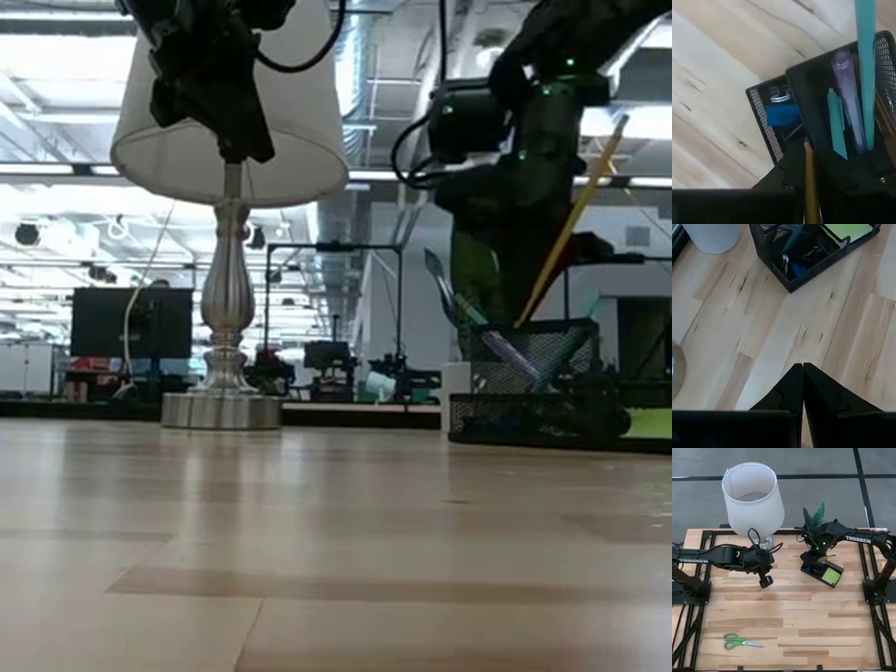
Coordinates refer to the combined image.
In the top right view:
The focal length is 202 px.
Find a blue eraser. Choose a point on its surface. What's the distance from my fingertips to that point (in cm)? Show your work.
Where the fingertips would meet: at (808, 147), depth ≈ 10.9 cm
Blue eraser: at (779, 116), depth ≈ 18.8 cm
Ahead = object depth - fingertip depth = 18.8 - 10.9 = 7.9 cm
Right of the fingertips ≈ -1.9 cm
Down from the fingertips ≈ -1.5 cm
Straight-line distance = √(ahead² + right² + down²) = √(7.9² + (-1.9)² + (-1.5)²) = 8.3 cm
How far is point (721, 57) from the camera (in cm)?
20.6
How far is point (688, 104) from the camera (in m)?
0.225
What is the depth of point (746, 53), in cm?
20.0
